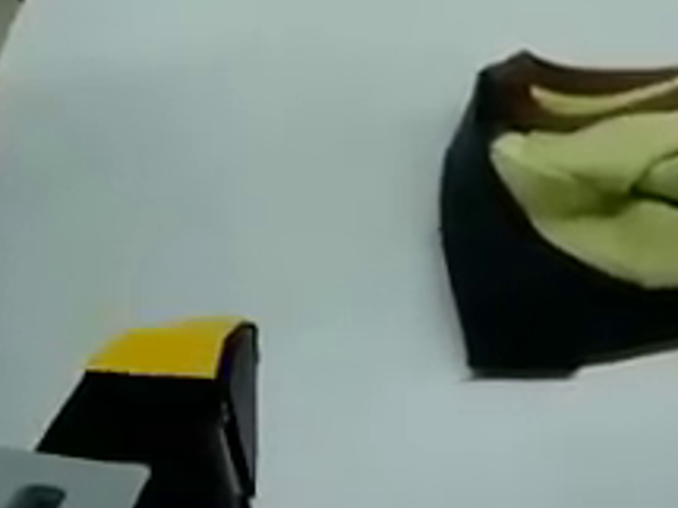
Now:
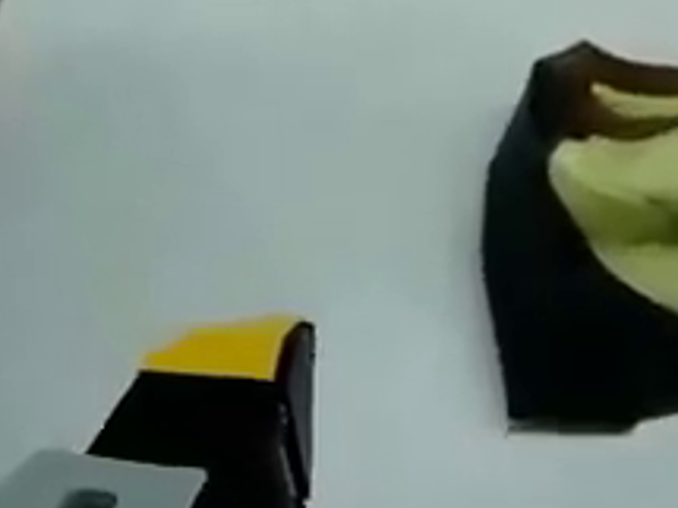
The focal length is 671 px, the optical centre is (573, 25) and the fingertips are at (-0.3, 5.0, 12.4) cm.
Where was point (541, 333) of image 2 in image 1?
[493, 295]
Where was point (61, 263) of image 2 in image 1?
[64, 266]
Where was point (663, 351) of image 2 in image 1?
[602, 307]
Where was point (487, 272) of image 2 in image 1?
[445, 247]
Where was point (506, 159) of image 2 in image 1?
[457, 152]
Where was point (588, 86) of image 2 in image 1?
[527, 90]
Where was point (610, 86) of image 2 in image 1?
[547, 89]
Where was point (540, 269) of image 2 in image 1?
[491, 243]
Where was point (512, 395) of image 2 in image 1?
[471, 347]
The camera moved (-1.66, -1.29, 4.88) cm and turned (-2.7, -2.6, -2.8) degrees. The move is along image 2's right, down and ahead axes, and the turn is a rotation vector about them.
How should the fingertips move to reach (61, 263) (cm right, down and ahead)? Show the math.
In image 1: (64, 266)
Lens distortion: too large to triangulate
Depth ≈ 21.9 cm
Right of the camera ≈ -22.7 cm
Down from the camera ≈ 10.6 cm
Offset = (right, down, depth) − fingertips = (-22.7, 10.6, 21.9) − (-0.3, 5.0, 12.4) = (-22.4, 5.6, 9.5) cm
Between the fingers? no
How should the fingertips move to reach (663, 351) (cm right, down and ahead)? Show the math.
In image 1: (602, 307)
Lens distortion: too large to triangulate
Depth ≈ 23.3 cm
Right of the camera ≈ 3.5 cm
Down from the camera ≈ 12.5 cm
Offset = (right, down, depth) − fingertips = (3.5, 12.5, 23.3) − (-0.3, 5.0, 12.4) = (3.8, 7.5, 10.9) cm
Between the fingers? no
